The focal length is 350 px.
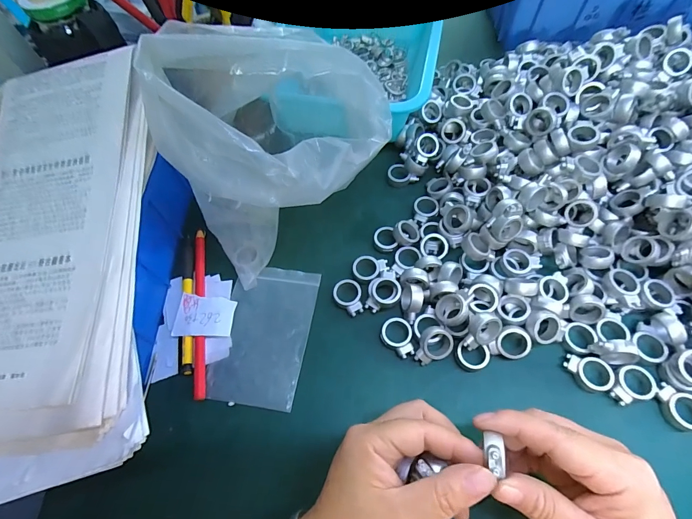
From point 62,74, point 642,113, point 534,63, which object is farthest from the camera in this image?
point 534,63

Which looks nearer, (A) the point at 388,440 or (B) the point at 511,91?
(A) the point at 388,440

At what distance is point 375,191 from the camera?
378mm

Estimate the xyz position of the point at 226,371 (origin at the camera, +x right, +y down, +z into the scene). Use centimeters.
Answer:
(-10.1, 9.5, 29.5)

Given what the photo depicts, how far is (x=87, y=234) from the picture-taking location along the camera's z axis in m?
0.226

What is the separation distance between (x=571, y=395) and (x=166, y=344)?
1.121 feet

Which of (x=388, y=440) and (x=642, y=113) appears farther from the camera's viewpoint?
(x=642, y=113)

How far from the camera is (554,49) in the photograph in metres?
0.392

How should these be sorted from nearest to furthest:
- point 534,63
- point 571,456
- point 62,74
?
point 571,456
point 62,74
point 534,63

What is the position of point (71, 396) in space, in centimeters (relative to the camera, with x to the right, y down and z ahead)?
(-14.8, 7.4, 18.8)

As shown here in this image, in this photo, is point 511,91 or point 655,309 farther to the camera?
point 511,91

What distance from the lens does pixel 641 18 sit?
1.488 ft

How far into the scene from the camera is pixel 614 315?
29.8 centimetres

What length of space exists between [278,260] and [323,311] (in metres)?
0.070

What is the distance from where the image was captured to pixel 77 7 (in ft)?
0.926

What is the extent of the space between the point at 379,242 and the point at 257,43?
192 millimetres

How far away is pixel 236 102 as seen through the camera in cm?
30.3

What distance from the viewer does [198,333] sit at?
0.308 meters

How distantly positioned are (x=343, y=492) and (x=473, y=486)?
2.73 inches

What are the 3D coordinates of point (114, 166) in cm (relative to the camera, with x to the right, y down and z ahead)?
(-15.9, -6.4, 23.9)

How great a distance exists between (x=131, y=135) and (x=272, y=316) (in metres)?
0.179

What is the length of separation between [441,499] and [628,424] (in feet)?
0.621

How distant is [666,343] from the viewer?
0.278 metres
